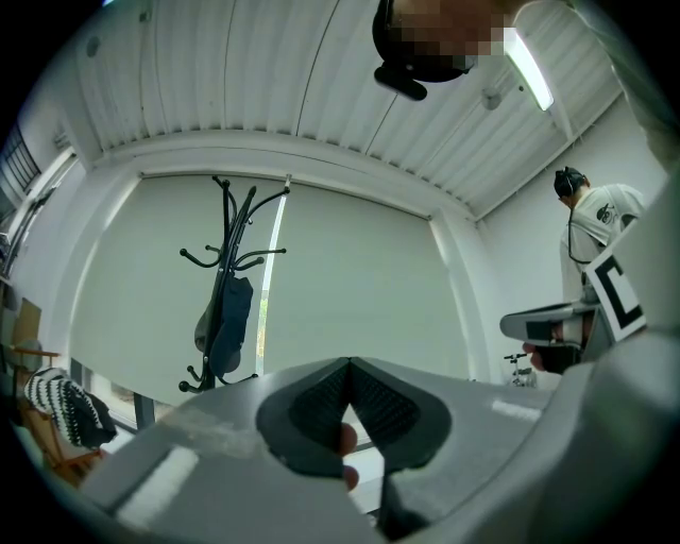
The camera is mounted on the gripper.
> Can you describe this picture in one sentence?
A fisheye view past black gripper jaws shows a white room with a dark coat stand in front of pale blinds, one person leaning in at the top and another standing on the right.
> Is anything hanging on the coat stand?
Yes, something dark is hanging on it.
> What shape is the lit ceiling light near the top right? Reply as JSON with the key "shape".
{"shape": "long narrow strip"}
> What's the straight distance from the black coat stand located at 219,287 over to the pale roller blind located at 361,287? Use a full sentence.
A string stretched from the black coat stand located at 219,287 to the pale roller blind located at 361,287 would measure 89.2 centimeters.
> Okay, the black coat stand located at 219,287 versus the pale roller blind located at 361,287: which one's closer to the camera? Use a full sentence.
Between the black coat stand located at 219,287 and the pale roller blind located at 361,287, the one closer to the camera is the black coat stand.
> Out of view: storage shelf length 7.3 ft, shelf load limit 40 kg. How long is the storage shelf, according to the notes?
The storage shelf is 7.3 ft long.
